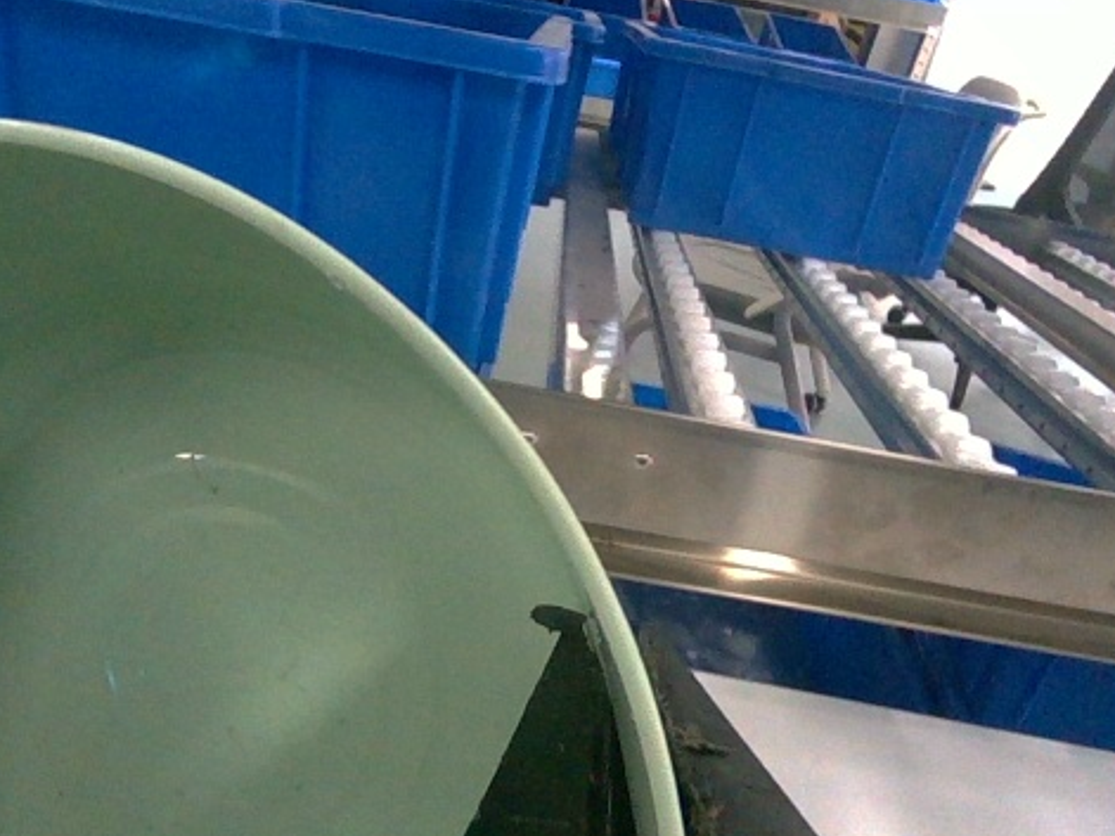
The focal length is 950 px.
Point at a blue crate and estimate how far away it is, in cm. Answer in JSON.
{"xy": [756, 145], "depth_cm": 87.8}
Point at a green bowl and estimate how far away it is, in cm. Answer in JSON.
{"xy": [157, 552], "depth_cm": 12.0}
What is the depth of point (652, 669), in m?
0.085
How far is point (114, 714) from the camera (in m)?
0.120
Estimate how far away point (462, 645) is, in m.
0.108
